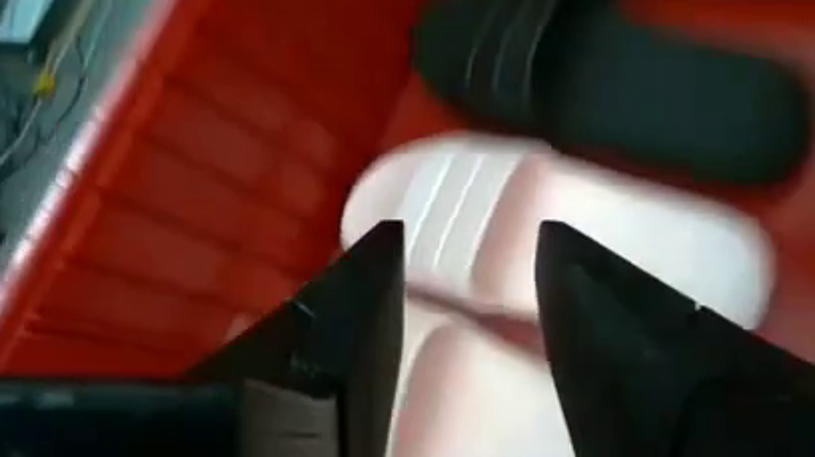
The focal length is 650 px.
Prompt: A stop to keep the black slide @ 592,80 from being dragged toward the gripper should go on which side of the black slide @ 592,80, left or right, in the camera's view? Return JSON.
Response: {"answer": "left"}

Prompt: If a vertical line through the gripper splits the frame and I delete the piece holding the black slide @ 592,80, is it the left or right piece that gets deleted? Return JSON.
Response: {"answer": "right"}

